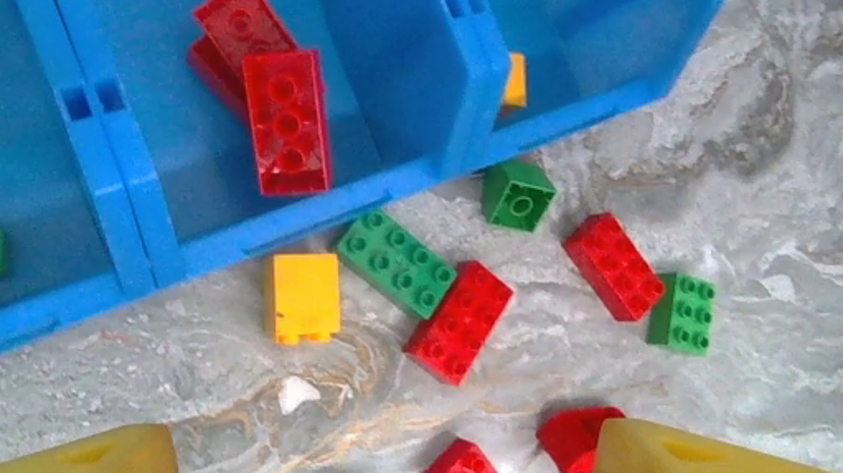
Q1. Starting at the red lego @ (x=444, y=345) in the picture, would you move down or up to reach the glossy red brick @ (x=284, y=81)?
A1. up

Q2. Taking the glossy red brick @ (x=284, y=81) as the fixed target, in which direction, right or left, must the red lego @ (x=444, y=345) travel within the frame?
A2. left

